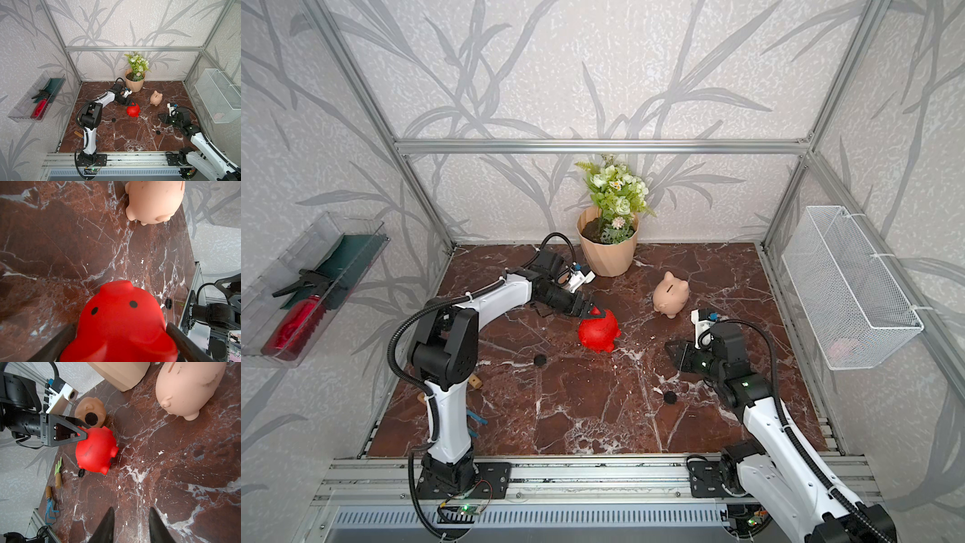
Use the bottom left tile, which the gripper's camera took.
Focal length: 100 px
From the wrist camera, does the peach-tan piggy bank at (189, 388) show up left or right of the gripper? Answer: right
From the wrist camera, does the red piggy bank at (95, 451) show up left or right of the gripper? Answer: left
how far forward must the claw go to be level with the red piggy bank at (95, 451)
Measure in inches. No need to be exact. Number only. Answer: 6
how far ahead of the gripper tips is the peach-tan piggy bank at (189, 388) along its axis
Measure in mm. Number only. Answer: 121
